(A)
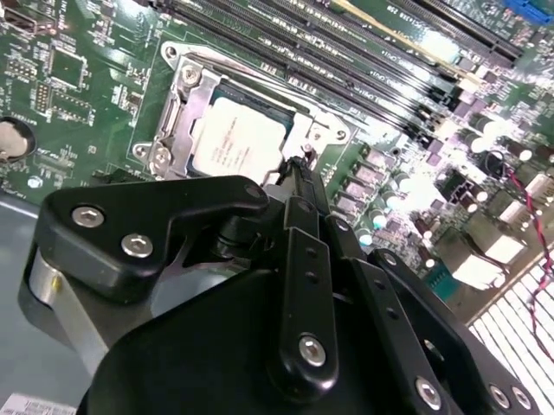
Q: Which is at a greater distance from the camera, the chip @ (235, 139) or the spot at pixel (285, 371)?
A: The chip @ (235, 139)
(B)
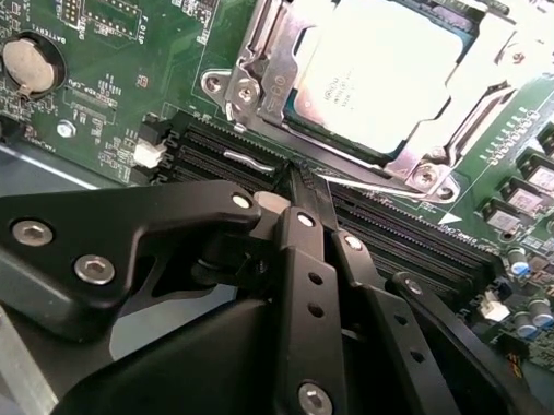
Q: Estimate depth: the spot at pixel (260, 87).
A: 5.8 inches
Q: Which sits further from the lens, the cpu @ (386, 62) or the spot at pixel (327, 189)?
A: The spot at pixel (327, 189)
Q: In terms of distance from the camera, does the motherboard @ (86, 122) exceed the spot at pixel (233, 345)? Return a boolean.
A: True
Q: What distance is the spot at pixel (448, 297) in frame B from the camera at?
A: 7.4 inches
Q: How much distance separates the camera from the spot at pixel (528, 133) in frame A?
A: 7.1 inches
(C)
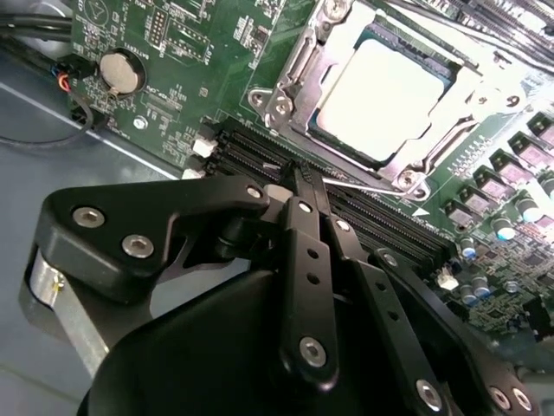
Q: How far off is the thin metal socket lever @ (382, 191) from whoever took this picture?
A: 7.0 inches
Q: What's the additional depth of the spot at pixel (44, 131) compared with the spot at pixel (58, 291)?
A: 4.3 inches
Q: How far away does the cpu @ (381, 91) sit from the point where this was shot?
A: 5.7 inches
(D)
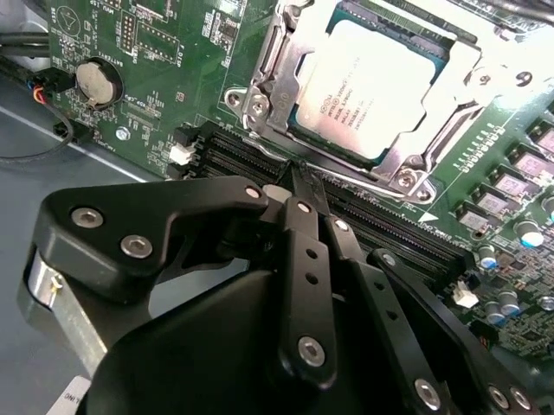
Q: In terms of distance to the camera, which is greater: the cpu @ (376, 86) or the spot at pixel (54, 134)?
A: The spot at pixel (54, 134)
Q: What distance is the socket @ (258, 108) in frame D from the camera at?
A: 5.8 inches
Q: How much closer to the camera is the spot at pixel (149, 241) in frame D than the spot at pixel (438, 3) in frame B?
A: 1.9 inches
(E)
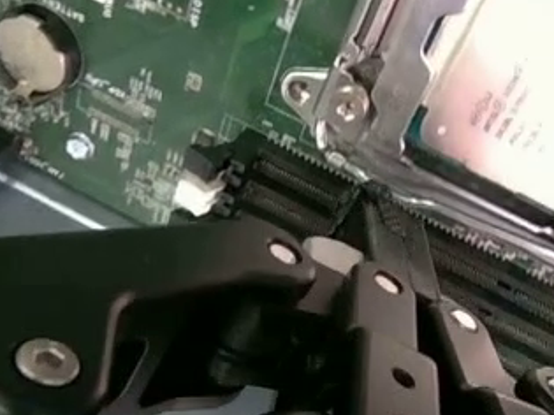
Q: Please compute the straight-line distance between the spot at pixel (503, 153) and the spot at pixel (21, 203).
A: 5.3 inches
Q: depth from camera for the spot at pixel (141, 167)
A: 7.8 inches
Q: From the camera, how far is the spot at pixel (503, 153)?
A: 5.8 inches
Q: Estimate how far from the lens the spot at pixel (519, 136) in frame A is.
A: 7.2 inches
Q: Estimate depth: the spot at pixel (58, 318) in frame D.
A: 2.9 inches
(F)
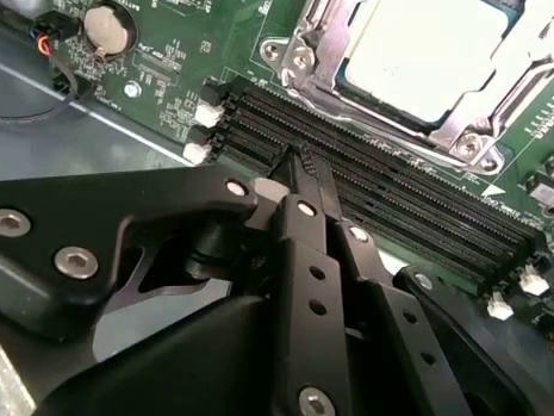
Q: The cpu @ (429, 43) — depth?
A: 6.1 inches
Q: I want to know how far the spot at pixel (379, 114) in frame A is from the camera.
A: 6.9 inches
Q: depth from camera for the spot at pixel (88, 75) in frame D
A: 6.4 inches
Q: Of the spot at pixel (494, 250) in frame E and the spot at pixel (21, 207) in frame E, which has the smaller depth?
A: The spot at pixel (494, 250) in frame E
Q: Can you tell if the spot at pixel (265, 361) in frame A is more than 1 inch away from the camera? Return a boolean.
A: True
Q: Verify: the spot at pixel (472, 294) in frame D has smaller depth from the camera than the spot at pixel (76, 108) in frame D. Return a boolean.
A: True
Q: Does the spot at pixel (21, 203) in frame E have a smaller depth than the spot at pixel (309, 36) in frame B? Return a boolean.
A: False
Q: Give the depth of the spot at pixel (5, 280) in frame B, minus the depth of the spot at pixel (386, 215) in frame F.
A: -5.6 inches
